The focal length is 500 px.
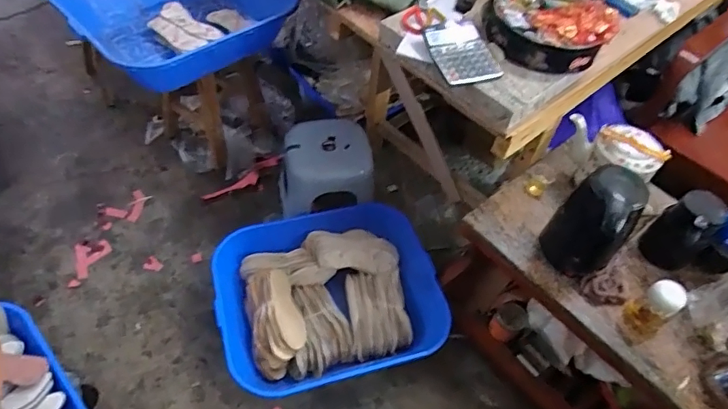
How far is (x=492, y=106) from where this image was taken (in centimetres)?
105.1

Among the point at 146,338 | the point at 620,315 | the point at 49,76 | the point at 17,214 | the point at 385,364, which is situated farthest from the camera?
the point at 49,76

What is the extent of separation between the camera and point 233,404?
133.7cm

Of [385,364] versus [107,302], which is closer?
[385,364]

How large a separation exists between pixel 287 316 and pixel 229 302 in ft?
0.542

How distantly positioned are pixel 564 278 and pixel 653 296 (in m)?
0.179

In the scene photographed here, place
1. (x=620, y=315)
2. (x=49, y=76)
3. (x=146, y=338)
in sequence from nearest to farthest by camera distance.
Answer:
(x=620, y=315) < (x=146, y=338) < (x=49, y=76)

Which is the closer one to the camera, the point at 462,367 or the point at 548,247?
the point at 548,247

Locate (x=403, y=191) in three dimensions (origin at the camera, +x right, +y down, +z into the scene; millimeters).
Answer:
(140, -48, 1771)

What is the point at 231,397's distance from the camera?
4.434 ft

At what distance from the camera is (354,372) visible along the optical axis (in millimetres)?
1239

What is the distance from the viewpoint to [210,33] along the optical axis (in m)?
1.476

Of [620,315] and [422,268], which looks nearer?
[620,315]

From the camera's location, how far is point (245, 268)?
146.3 cm

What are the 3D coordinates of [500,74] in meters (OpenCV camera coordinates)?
(0.297, -0.283, 1.081)

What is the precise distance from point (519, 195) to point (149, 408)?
1.107 meters

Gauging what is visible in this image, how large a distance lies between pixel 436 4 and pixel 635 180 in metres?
0.638

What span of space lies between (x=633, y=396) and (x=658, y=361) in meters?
0.269

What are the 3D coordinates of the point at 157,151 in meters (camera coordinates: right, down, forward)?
(-0.780, -0.201, 1.880)

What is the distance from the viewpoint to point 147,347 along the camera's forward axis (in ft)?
4.559

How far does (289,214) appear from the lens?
1.537 m

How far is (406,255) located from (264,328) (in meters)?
0.486

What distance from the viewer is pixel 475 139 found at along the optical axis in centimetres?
209.5
